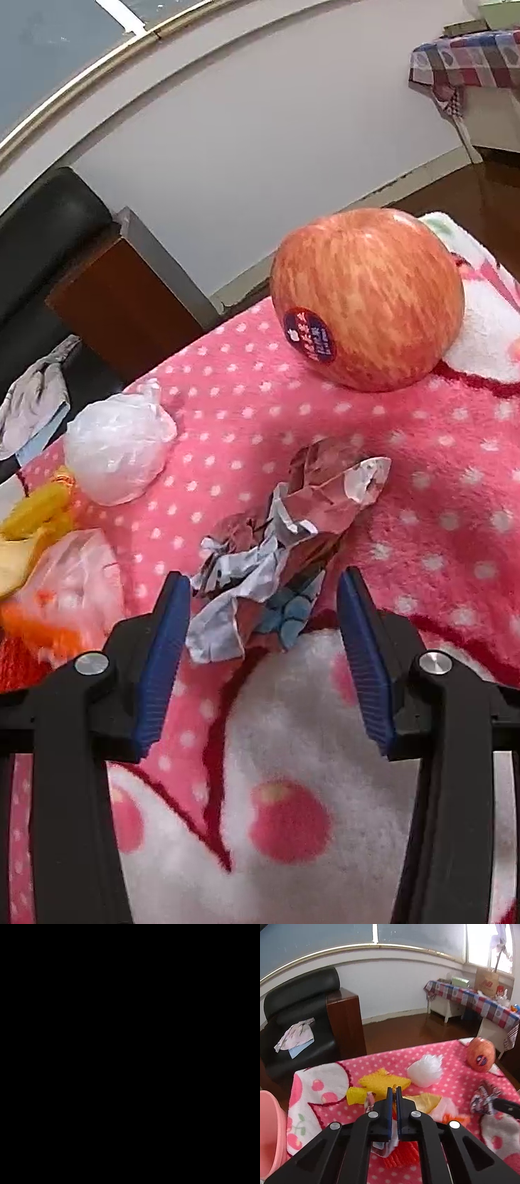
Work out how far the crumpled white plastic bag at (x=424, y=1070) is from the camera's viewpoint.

The crumpled white plastic bag at (x=424, y=1070) sits about 19.8 cm away.

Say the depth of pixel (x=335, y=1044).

It's roughly 66.1 cm from the lens.

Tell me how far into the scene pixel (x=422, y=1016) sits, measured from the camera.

I'd say 172.1 cm.

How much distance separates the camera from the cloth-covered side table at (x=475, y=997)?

96.9 cm, roughly.

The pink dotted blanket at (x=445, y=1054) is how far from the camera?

28.4 cm, roughly.

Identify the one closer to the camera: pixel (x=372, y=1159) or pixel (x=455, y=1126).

Looks like pixel (x=455, y=1126).

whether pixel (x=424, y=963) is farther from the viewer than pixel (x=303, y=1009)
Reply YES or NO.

YES.

